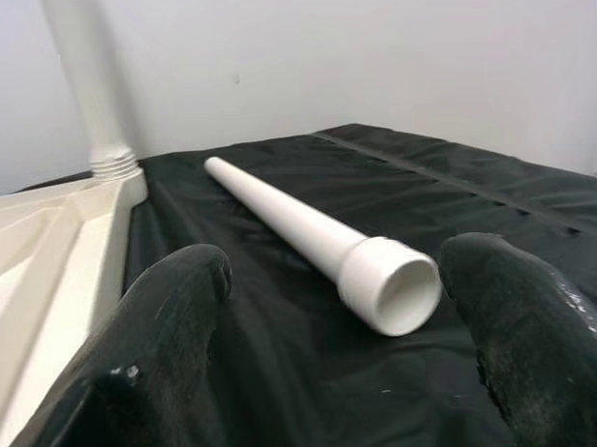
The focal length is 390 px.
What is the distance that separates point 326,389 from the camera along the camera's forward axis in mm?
194

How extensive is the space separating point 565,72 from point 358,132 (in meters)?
0.500

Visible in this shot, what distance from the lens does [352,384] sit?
19.4 cm

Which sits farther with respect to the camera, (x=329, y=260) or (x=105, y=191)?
(x=105, y=191)

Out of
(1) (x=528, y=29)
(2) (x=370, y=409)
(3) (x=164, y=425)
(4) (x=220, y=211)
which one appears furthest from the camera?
(1) (x=528, y=29)

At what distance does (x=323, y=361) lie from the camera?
20.8 centimetres

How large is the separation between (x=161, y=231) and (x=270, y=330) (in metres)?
0.227

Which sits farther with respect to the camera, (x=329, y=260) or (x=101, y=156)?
(x=101, y=156)

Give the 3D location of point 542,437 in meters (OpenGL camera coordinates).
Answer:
(0.040, -0.036, -0.065)

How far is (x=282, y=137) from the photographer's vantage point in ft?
2.193

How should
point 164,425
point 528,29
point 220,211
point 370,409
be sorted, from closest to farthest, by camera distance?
1. point 164,425
2. point 370,409
3. point 220,211
4. point 528,29

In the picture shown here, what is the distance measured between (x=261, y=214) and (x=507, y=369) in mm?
267

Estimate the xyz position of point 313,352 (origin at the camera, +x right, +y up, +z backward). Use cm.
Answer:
(0.8, -6.9, -21.2)

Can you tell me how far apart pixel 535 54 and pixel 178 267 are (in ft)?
3.085

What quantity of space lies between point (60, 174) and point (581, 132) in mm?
1040

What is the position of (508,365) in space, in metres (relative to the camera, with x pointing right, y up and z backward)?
(0.039, -0.026, -0.073)

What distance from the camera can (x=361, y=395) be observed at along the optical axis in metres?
0.189

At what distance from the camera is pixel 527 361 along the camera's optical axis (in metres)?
0.068

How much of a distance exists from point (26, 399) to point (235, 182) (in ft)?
0.790

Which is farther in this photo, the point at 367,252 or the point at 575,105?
the point at 575,105

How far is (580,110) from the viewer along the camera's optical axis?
2.826 feet

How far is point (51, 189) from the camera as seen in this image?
474 millimetres

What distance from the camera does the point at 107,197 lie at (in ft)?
1.499
